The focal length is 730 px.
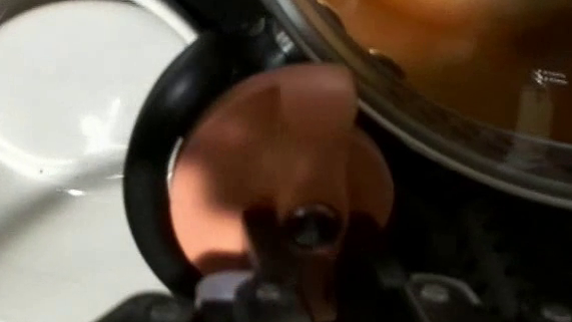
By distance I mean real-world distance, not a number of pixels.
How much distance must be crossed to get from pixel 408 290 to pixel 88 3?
21.2cm

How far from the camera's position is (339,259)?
6.22 inches

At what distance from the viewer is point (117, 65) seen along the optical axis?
1.018 feet

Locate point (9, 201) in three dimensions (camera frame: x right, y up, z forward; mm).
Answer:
(-127, -18, 324)

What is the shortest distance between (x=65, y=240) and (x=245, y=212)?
189 millimetres

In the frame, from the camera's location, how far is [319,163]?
0.153 meters

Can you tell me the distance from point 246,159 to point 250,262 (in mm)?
22

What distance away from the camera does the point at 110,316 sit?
116mm

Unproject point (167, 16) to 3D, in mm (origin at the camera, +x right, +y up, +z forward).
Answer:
(-37, 45, 230)

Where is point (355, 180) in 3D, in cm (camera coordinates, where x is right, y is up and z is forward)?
(1.4, -0.4, 16.1)

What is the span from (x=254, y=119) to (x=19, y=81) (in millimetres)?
197

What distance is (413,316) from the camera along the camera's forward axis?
0.411 feet

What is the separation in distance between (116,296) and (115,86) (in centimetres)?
9.1

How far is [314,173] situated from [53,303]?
185 millimetres

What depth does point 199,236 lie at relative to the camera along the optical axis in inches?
6.36

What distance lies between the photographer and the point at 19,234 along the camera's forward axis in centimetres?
31.7

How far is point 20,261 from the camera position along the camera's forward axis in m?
0.309

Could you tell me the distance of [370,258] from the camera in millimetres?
148
